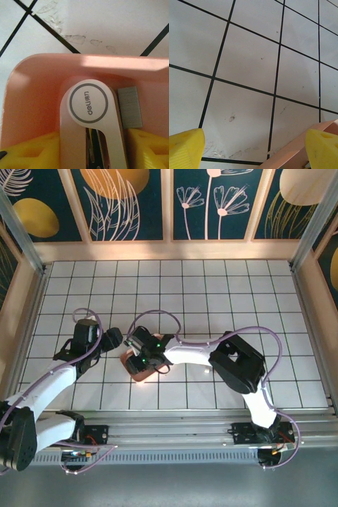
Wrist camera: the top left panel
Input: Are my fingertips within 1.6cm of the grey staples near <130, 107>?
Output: No.
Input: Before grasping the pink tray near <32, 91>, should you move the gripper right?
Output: No.
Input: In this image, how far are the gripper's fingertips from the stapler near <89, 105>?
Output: 1.2in.
